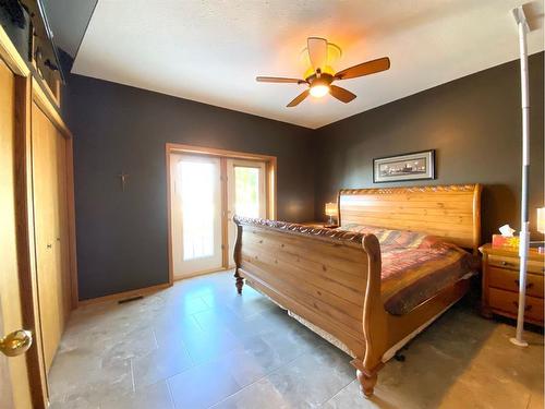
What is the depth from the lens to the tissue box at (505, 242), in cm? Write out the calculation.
Edge pixels: (491, 240), (519, 242)
Physical size across the line of sight: about 28.3 cm
Apparent size = sqrt((519 - 491)^2 + (242 - 240)^2) = 28 px
Focal length: about 230 px
Depth = focal length * physical size / apparent size = 230 * 28.3 / 28 = 232.5 cm
